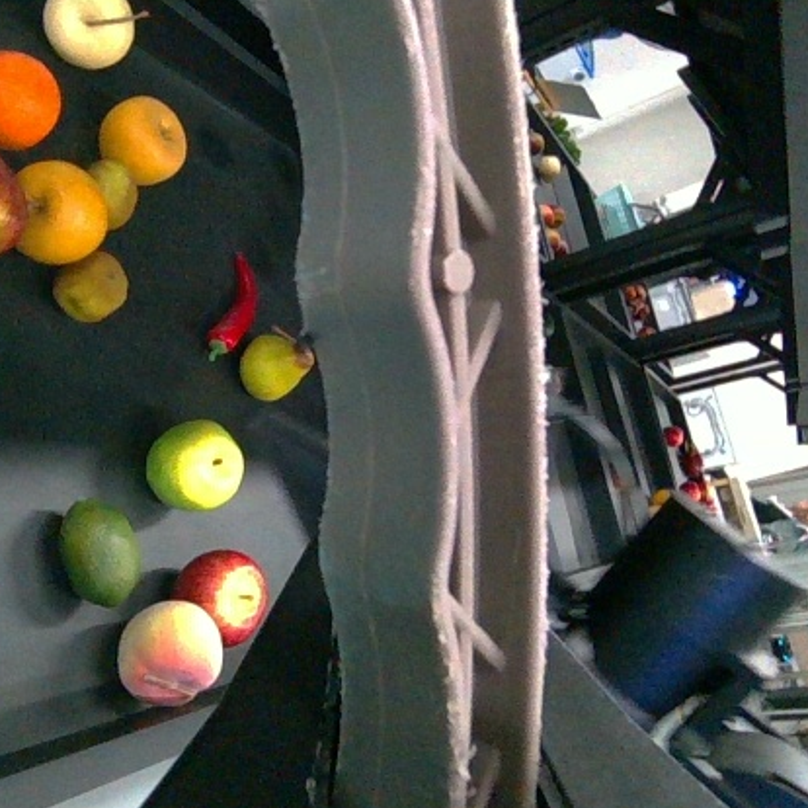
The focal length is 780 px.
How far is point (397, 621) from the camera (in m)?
0.060
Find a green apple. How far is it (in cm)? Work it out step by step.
Pixel: (196, 461)
Endpoints: (147, 465), (242, 465)
Size in the image = 242 - 147 = 95 px
Physical size ~ 7.8 cm
Distance from the camera = focal length * physical size / size in the image = 780 * 7.8 / 95 = 64.0 cm
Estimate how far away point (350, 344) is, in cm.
6.5
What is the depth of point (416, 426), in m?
0.062
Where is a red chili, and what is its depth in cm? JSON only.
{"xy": [227, 334], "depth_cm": 76.7}
